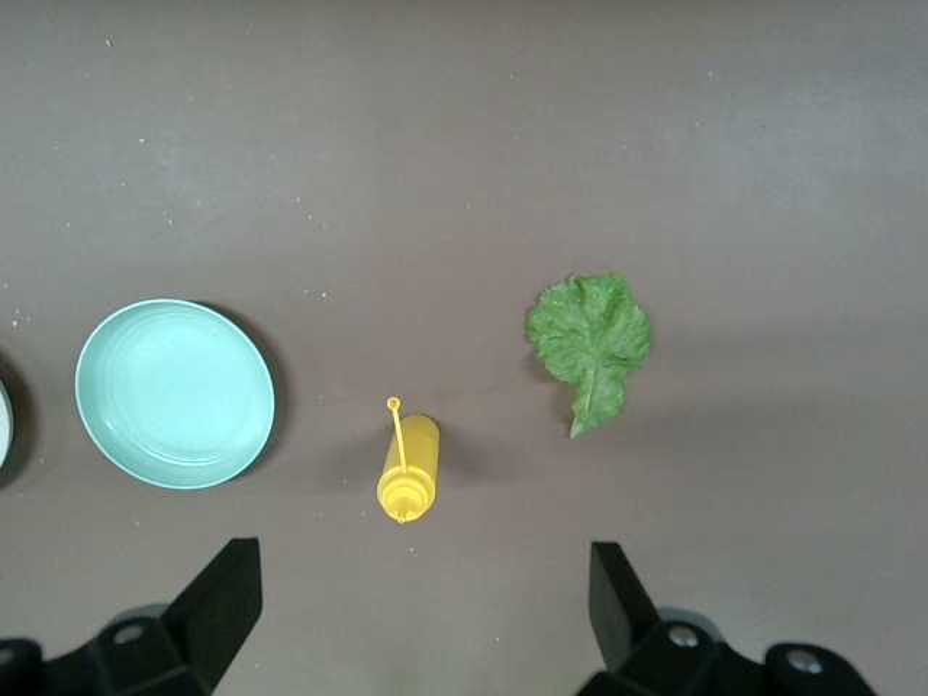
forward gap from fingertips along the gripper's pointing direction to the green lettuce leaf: 408 millimeters
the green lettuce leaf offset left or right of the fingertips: right 136 millimeters
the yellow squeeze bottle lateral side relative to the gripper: left
